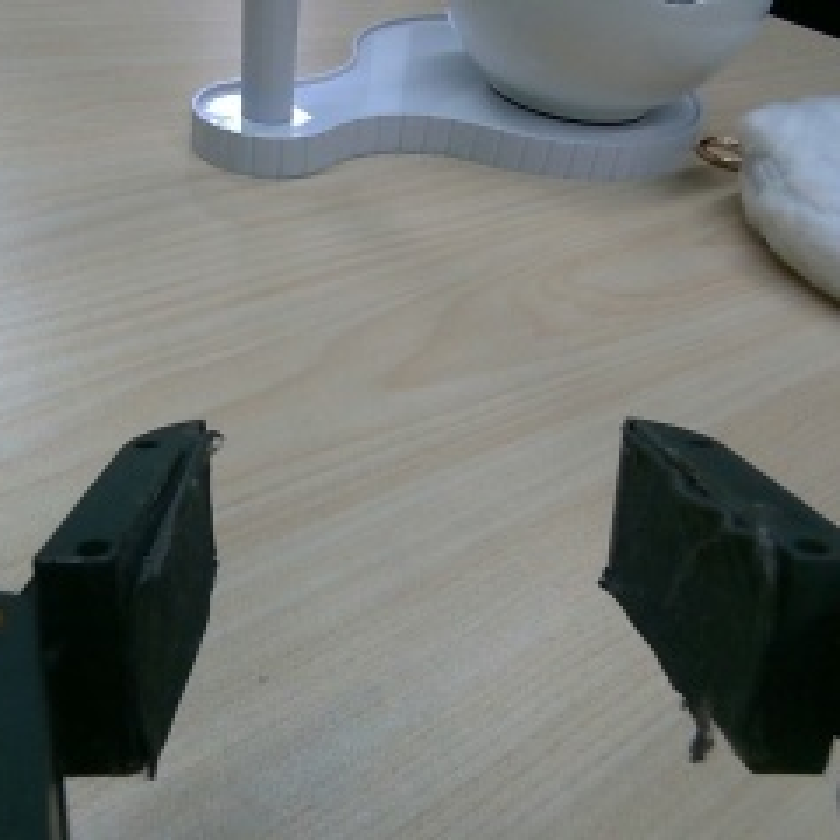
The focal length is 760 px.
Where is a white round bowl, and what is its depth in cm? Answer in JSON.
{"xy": [586, 61], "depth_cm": 28.7}
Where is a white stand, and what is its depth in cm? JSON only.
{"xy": [407, 99], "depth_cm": 31.5}
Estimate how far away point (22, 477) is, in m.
0.165
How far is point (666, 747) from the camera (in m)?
0.138
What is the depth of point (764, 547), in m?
0.070
